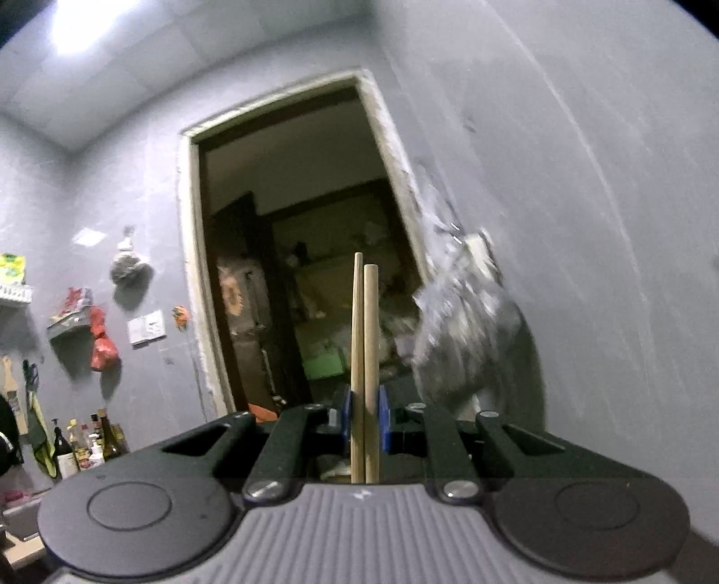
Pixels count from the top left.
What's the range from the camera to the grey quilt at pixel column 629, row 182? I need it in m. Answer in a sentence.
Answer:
I don't see a grey quilt.
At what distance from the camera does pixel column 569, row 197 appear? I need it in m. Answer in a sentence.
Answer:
The distance between the lens and pixel column 569, row 197 is 0.36 m.
